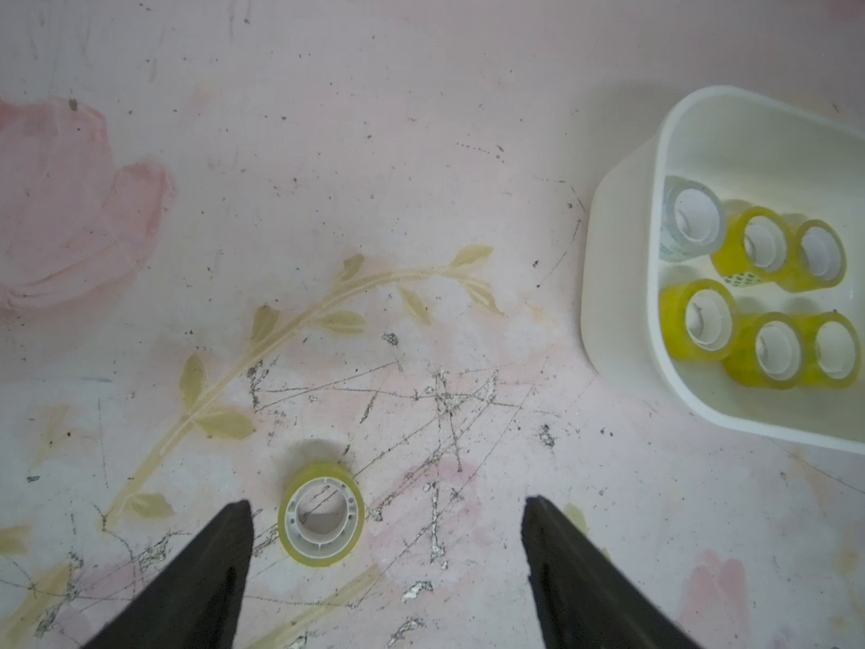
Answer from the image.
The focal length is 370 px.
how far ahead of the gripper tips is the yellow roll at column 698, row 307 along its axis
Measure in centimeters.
15.8

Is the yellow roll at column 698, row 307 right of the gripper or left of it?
right

